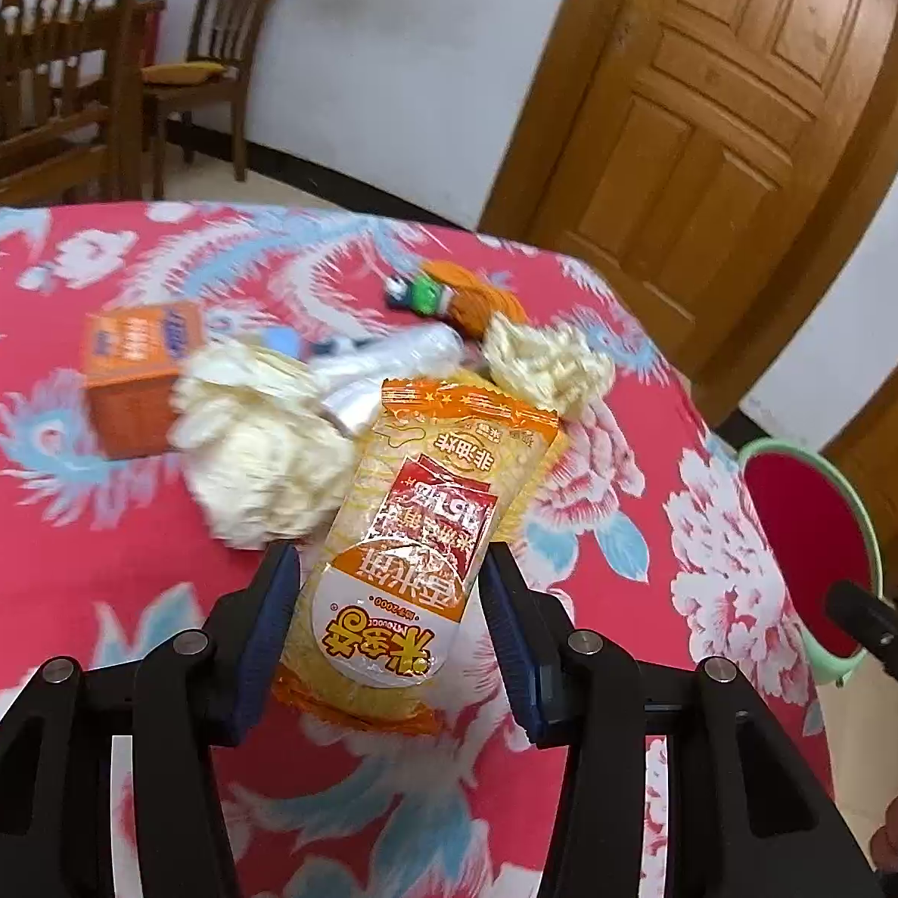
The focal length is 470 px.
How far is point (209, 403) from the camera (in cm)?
13.3
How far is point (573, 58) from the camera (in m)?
0.884
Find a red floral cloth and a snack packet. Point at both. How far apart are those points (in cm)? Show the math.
Red floral cloth: at (666, 544), depth ~ 21.3 cm
Snack packet: at (447, 458), depth ~ 11.8 cm
Difference in the image plane ~ 14.1 cm
Depth difference = 21.3 - 11.8 = 9.5 cm
Total distance = sqrt(difference in the image plane**2 + depth difference**2) = sqrt(14.1**2 + 9.5**2) = 17.0 cm
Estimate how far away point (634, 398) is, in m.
0.286
